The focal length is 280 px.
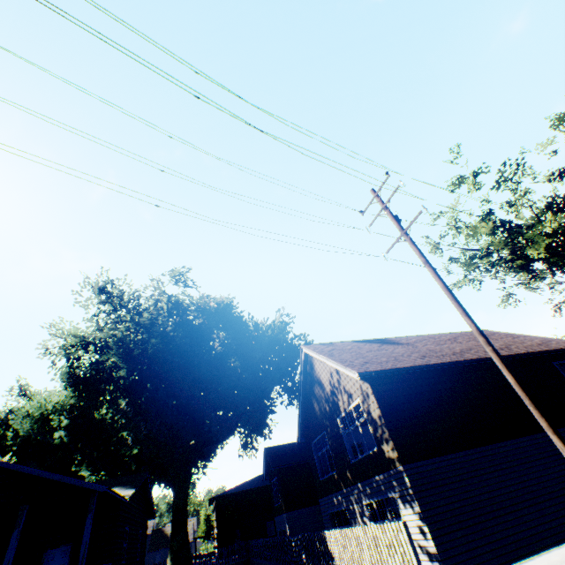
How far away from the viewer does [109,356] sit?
2645cm

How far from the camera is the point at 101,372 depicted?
2559 cm

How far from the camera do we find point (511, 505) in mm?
9945

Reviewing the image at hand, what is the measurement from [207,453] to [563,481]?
110ft

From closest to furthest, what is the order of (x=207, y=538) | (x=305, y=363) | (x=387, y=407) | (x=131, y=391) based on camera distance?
(x=387, y=407) → (x=305, y=363) → (x=131, y=391) → (x=207, y=538)

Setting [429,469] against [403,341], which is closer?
[429,469]

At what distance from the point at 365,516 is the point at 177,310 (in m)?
28.1

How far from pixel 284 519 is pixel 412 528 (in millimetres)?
19937

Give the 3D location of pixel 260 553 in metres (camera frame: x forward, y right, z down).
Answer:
(22.62, -1.73, 21.74)

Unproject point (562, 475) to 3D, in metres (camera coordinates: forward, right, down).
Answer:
(11.04, 10.95, 7.54)

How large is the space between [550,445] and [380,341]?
30.1 feet

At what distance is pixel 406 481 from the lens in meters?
9.88

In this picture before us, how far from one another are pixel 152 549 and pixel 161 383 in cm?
6728

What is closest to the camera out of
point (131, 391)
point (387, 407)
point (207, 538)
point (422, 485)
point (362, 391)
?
point (422, 485)

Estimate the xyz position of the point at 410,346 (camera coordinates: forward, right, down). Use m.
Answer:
(17.16, 7.75, 3.89)

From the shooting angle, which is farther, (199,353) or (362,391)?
(199,353)

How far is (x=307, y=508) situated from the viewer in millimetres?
24969

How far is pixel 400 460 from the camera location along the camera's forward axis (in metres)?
10.2

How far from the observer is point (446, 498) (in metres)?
9.69

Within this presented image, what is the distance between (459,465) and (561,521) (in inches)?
144

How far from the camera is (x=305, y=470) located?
26.9 m

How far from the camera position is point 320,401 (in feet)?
55.3

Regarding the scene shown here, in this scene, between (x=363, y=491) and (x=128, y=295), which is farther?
(x=128, y=295)
